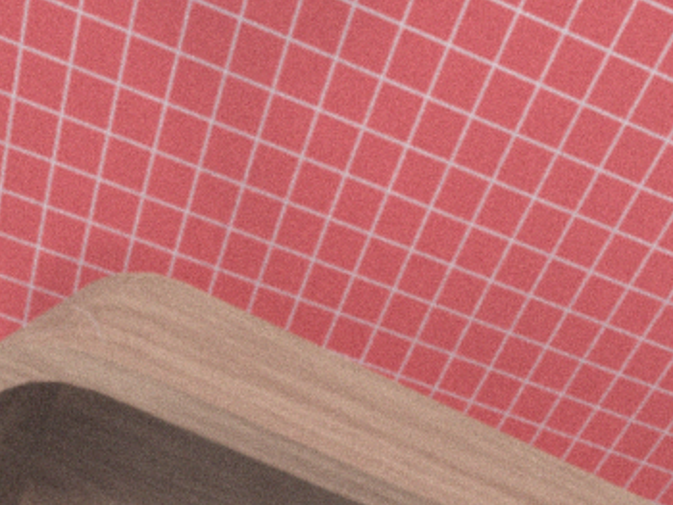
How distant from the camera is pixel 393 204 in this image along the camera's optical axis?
5.01 inches

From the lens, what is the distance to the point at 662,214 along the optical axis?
0.420 ft

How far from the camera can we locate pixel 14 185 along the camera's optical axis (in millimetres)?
126

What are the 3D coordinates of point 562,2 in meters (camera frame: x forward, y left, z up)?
(0.119, -0.046, 0.050)

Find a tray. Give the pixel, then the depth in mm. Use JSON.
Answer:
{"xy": [131, 496], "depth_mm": 142}

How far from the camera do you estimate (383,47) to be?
12.0cm

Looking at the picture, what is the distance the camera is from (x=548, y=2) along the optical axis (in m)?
0.119

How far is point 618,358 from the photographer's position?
5.35 inches

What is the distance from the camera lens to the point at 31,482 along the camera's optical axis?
14.1 centimetres

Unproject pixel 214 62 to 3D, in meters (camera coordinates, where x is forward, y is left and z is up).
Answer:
(0.120, 0.027, 0.040)

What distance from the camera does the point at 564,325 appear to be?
13.4 cm
